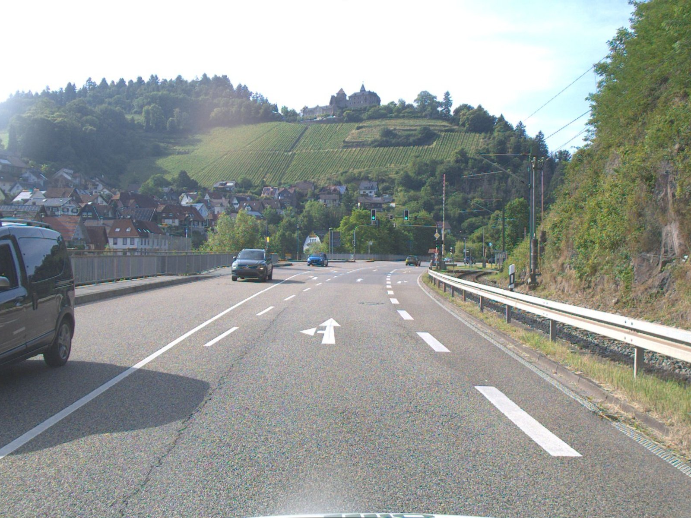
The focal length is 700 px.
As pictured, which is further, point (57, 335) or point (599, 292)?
point (599, 292)

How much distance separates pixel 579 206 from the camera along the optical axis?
1350 inches

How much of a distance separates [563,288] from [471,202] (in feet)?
124

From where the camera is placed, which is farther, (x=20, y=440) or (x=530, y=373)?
(x=530, y=373)

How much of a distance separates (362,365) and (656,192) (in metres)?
18.3

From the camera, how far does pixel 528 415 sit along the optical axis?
7047 mm

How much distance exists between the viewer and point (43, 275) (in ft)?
29.4

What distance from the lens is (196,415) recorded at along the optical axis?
6.67 metres

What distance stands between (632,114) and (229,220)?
42513 mm

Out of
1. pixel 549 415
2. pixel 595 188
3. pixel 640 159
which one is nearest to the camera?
pixel 549 415

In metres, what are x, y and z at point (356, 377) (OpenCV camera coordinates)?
(0.14, 1.43, 8.81)

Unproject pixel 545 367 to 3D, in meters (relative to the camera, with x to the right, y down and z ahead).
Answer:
(2.93, 1.52, 10.26)

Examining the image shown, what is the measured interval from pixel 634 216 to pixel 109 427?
22991 mm

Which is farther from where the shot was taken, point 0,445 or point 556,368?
point 556,368

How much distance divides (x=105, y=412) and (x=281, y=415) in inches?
67.4

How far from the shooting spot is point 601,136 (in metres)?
31.9

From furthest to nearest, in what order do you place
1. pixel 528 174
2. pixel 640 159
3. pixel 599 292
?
1. pixel 528 174
2. pixel 599 292
3. pixel 640 159

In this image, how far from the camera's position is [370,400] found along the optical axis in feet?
24.9

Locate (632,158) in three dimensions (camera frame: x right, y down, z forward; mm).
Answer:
(11101, -3697, 27036)

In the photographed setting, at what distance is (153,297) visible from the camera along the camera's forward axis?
23385 millimetres

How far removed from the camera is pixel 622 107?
31.6m

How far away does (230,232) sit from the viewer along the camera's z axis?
65716 mm

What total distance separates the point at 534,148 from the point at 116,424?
3655cm
